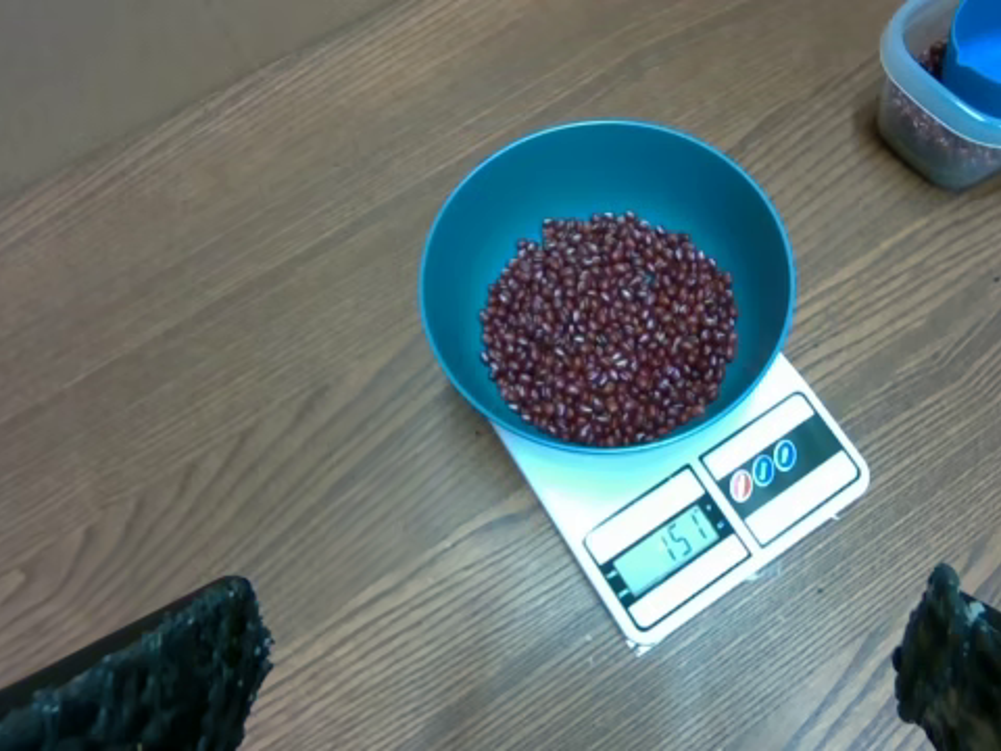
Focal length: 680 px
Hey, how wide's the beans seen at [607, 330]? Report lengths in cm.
Best guess: 12.9 centimeters.
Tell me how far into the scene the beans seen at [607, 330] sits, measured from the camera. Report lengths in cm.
About 34.3 centimeters.
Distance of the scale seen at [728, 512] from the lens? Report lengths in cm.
The scale seen at [728, 512] sits about 34.5 centimeters away.
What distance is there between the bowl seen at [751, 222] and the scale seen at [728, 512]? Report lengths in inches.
Looks like 5.7 inches.
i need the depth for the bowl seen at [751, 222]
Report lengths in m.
Maybe 0.326 meters.
